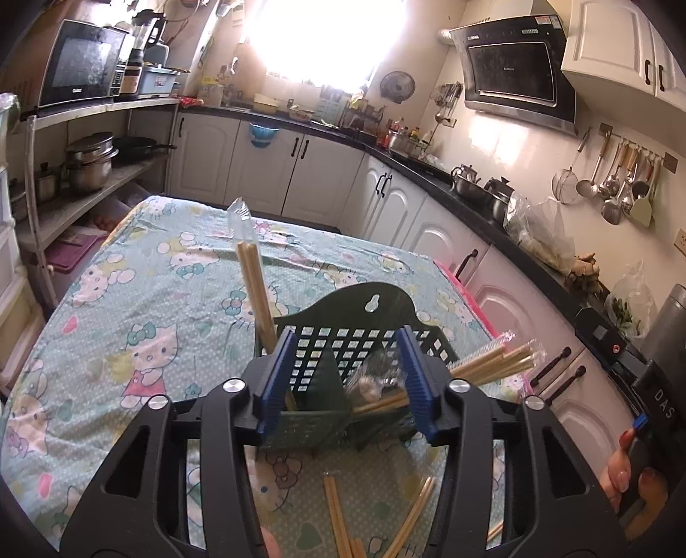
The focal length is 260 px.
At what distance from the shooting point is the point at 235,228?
15.1 centimetres

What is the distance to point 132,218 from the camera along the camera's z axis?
383 mm

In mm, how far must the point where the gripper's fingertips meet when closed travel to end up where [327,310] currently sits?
71

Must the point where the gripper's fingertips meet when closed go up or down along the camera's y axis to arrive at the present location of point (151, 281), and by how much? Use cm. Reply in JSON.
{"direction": "up", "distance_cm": 2.4}

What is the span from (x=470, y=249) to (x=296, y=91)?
1.850 metres

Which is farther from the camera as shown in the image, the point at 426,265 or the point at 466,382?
the point at 426,265

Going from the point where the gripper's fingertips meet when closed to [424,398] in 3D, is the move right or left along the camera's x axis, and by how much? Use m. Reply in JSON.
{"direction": "right", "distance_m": 0.026}

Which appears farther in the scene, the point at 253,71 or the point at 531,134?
the point at 253,71

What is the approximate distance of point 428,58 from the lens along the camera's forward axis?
166.7 cm

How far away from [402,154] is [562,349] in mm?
1196

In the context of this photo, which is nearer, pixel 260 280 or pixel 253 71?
pixel 260 280

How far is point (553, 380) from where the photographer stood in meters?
0.407

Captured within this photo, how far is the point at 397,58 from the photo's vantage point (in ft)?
5.427

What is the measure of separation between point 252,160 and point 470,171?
1.251 metres

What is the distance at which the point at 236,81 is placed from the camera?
1.498 metres

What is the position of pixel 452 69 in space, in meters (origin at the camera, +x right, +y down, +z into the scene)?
(0.934, -1.734, 1.600)

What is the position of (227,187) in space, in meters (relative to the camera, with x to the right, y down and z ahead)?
(-0.751, -0.566, 1.556)

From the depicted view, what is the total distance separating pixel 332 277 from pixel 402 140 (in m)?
1.393

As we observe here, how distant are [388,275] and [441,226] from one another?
1.403 ft

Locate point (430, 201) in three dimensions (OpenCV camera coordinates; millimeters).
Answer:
(335, -279, 946)

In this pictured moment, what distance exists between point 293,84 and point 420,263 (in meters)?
1.885

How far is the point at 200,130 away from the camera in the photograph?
4.200ft

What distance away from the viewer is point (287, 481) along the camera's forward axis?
0.183 metres

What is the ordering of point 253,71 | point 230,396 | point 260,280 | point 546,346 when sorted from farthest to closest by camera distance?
1. point 253,71
2. point 546,346
3. point 260,280
4. point 230,396

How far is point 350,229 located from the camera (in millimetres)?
1678

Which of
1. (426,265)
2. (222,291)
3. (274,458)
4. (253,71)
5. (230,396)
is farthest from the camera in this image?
(253,71)

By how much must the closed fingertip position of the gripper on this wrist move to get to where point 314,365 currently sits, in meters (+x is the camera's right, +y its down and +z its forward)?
(-0.026, 0.049, 0.103)
